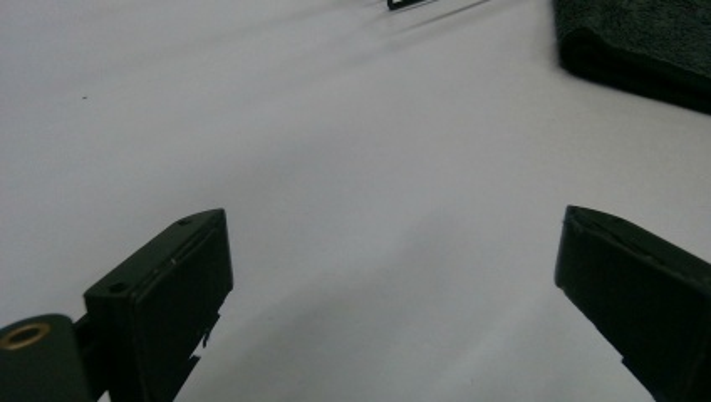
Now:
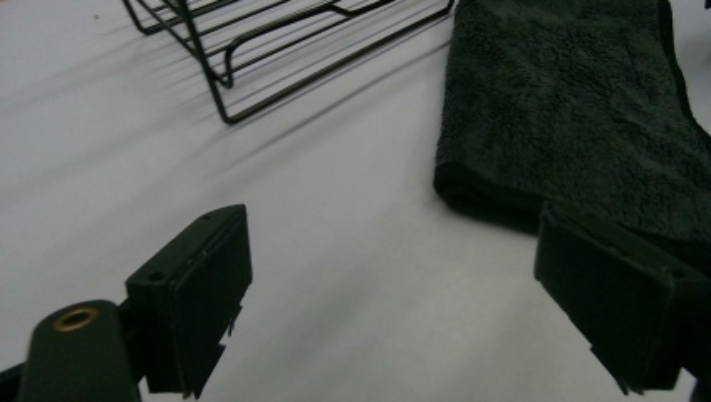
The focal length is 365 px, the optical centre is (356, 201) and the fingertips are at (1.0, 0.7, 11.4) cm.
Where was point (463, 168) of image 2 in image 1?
[589, 31]
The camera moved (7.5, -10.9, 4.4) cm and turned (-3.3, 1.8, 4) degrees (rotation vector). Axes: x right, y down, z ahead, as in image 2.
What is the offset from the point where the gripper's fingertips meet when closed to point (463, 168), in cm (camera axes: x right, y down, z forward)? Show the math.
In image 1: (589, 31)
Lens distortion: small
Corrected for the turn = (589, 31) rotated by (3.3, -1.8, -4) degrees = (567, -8)
Shift in y = -8 − 168 = -176 px
Pixels from centre = -8 − 201 = -209 px
Depth = (focal length × move down − pixels from centre × move ahead) / shift = (365 × (-10.9) − (-209) × 4.4) / (-176) = (-3978.5 − (-919.6)) / (-176) = -3058.9 / (-176) = 17.4 cm
Right of the camera = (x − centre x) × depth / focal length = (463 − 356) × 17.4 / 365 = 5.1 cm
Down from the camera = (y − centre y) × depth / focal length = (168 − 201) × 17.4 / 365 = -1.6 cm
From the fingertips = (right, down, depth) − fingertips = (5.1, -1.6, 17.4) − (1.0, 0.7, 11.4) = (4.1, -2.3, 6.0) cm
Would the fingertips close on that exact spot? no
